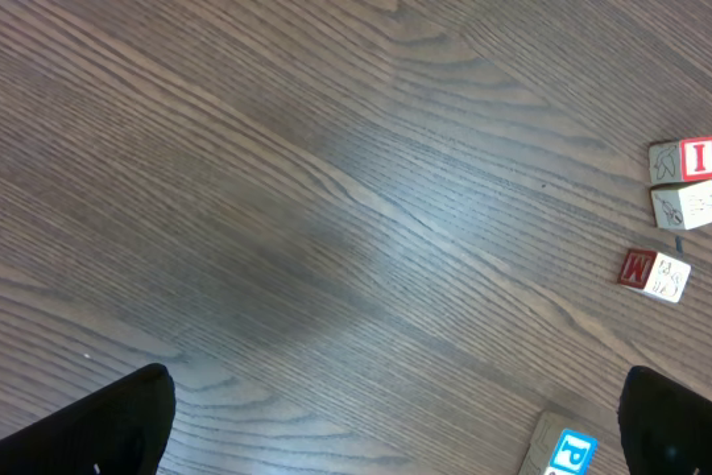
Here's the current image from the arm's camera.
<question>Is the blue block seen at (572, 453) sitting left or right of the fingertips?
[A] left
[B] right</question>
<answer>[B] right</answer>
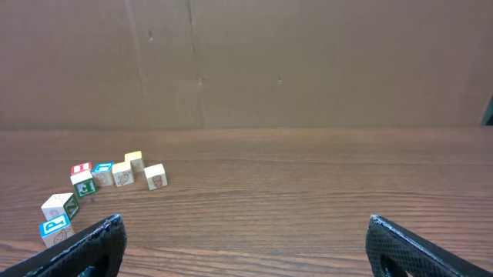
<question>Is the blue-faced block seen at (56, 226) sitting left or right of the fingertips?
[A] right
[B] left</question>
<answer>[B] left</answer>
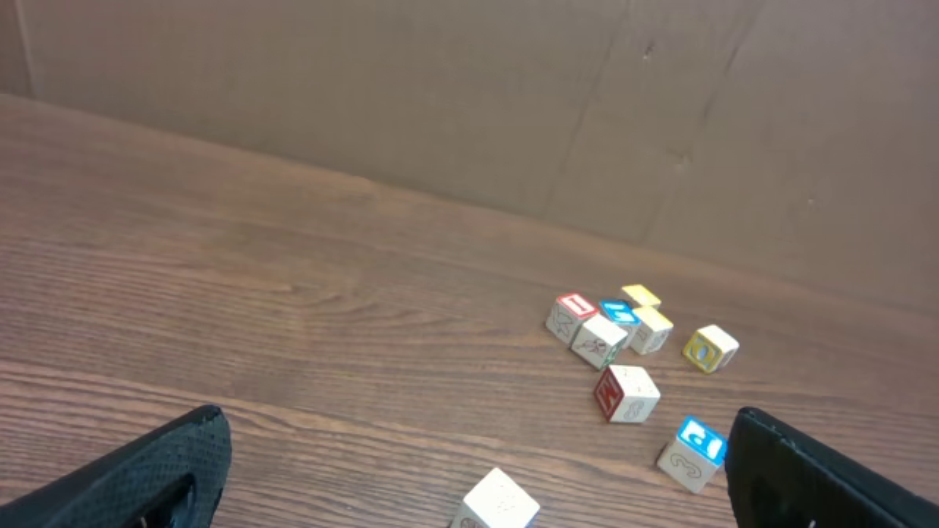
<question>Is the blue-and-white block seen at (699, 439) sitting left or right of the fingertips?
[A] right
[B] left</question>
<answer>[A] right</answer>
